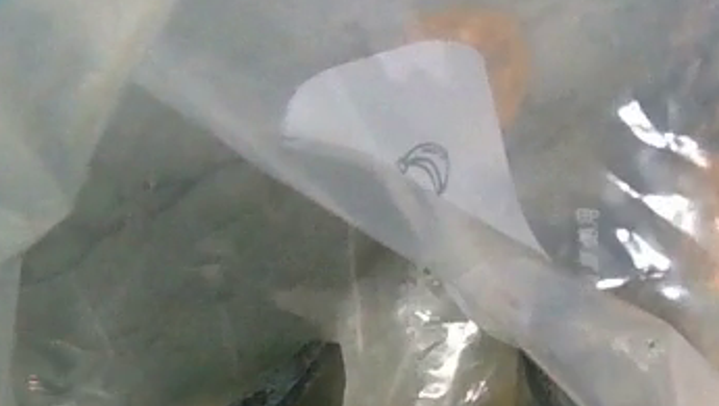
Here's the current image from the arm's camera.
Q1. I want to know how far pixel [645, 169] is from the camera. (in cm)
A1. 14.9 centimeters.

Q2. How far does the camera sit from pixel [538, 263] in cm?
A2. 14.6 centimeters.

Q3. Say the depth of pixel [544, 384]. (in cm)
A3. 11.6 centimeters.

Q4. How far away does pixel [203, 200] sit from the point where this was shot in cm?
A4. 12.9 centimeters.

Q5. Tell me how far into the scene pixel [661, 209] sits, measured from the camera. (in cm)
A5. 15.1 centimeters.

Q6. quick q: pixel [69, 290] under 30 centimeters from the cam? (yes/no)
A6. Yes.

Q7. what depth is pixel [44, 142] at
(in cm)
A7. 11.6 centimeters.

